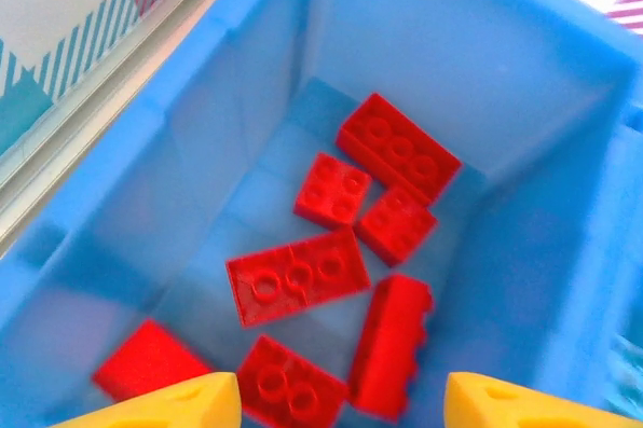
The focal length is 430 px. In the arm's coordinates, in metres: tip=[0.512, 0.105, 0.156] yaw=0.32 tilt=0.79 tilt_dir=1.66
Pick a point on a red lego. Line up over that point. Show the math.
Red lego: pixel (288, 395)
Spot straight below the gripper: (291, 383)
Gap right in the image ≈ -0.002 m
Gap up in the image ≈ -0.005 m
Image right, in the arm's axes = (cos(yaw), sin(yaw)) = (cos(0.32), sin(0.32)) = (0.949, 0.315)
Image up, in the arm's axes = (-sin(yaw), cos(yaw)) = (-0.315, 0.949)
Move = gap right × image right + gap up × image up = -0.002 × (0.949, 0.315) + (-0.005) × (-0.315, 0.949) = (0.000, -0.005) m
New position = tip + move = (0.512, 0.105) + (0.000, -0.005) = (0.512, 0.100) m
Distance to move = √(0.000² + (-0.005)²) = 0.005 m
Lined up before the move (within 0.02 m)? 0.005 < 0.02, so yes
